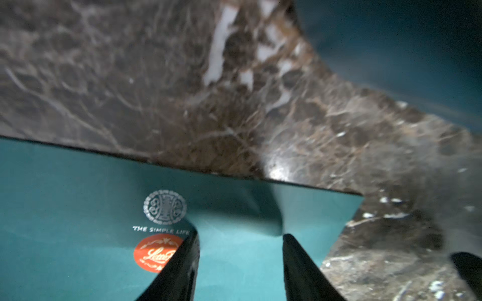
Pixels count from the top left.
> Give the horizontal offset in the image from the fingertips to the green envelope. Tell me briefly.
From here, 7.2 cm to the left.
